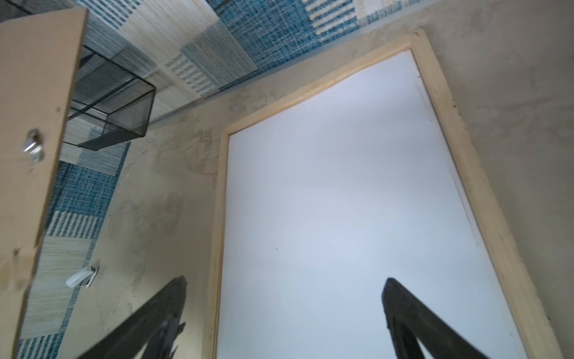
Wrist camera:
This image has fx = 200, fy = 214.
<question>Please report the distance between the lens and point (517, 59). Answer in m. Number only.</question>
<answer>0.194</answer>
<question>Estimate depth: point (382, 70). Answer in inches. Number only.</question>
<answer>10.4</answer>
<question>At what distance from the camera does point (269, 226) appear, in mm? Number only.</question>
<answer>290</answer>
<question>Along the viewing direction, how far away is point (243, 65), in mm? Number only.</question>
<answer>439</answer>
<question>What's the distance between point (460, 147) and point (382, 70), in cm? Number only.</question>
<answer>13.1</answer>
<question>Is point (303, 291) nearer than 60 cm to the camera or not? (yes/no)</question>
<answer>Yes</answer>
